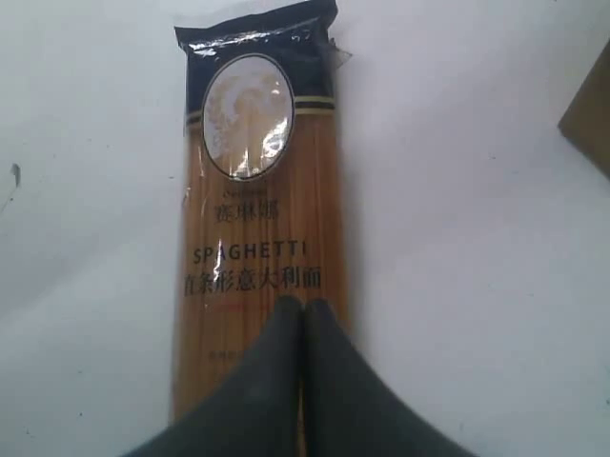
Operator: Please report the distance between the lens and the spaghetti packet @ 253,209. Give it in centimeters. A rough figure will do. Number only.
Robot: 23
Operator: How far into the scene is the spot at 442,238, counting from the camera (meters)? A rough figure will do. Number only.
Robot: 0.23
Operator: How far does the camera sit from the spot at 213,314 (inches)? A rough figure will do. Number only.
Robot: 9
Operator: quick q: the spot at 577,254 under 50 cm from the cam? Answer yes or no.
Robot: Yes.
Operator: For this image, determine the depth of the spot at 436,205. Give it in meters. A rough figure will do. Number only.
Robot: 0.24
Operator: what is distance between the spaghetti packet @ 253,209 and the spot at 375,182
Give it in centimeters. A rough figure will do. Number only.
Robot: 7
